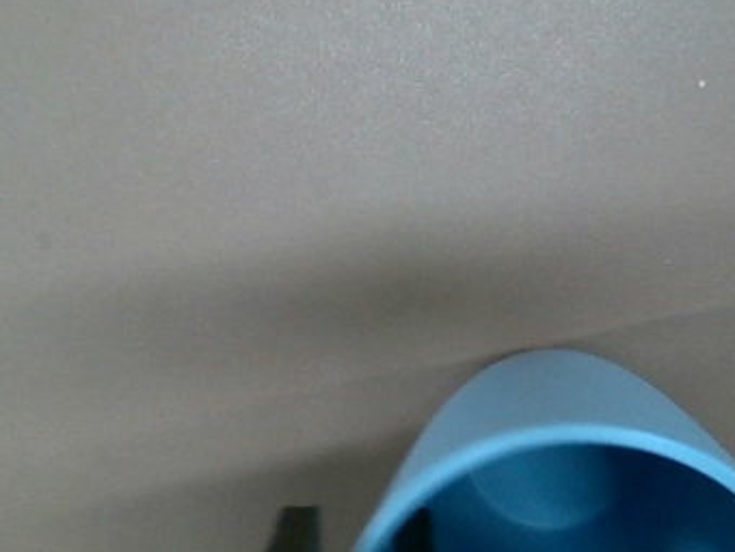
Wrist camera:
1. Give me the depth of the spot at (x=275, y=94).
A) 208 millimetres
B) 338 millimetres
A)
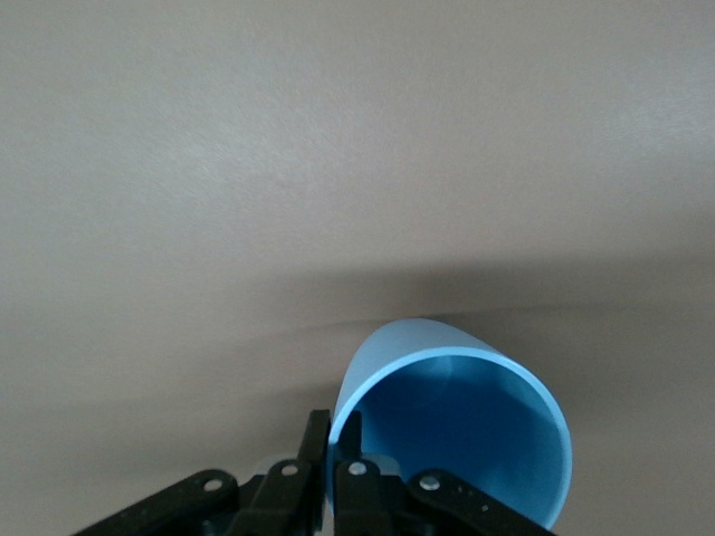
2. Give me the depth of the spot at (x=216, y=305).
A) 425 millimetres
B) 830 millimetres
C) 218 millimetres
C)
